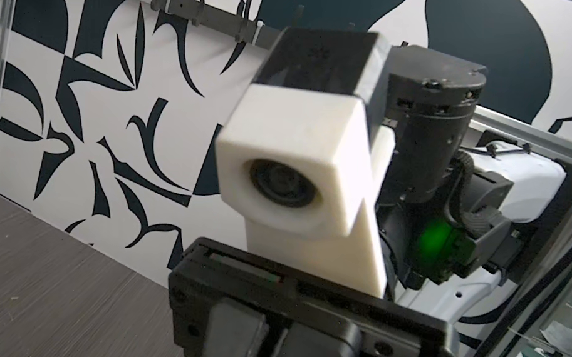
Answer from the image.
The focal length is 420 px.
(1) Distance from camera: which is greater, the point at (381, 322) or the point at (527, 314)?
Solution: The point at (527, 314).
(2) Distance from camera: which is greater, the point at (341, 21) or the point at (276, 274)?
Solution: The point at (341, 21).
(3) Distance from camera: which is greater, the point at (212, 260) or the point at (41, 82)?
Solution: The point at (41, 82).
(4) Looking at this photo, what's the depth of the point at (422, 159)?
Solution: 201 mm.
(5) Estimate how far the point at (381, 322) lies from the point at (276, 274) in the physical scene.
Solution: 38 mm.
(6) How long would a straight line from the point at (527, 314) to the point at (212, 260) be?
Solution: 704 mm.
